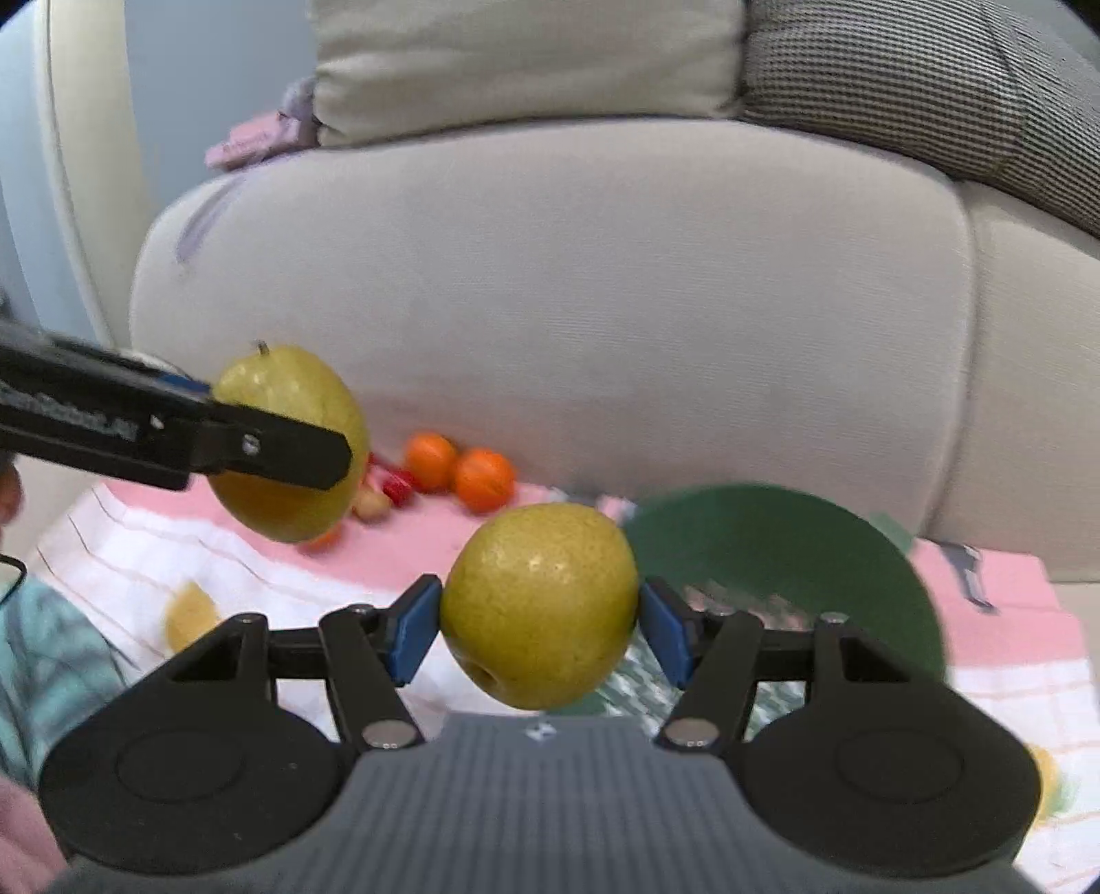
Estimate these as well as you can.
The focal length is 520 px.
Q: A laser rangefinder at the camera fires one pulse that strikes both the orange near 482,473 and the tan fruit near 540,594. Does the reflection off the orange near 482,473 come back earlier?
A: no
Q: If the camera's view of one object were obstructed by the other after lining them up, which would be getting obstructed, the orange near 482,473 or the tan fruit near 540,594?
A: the orange
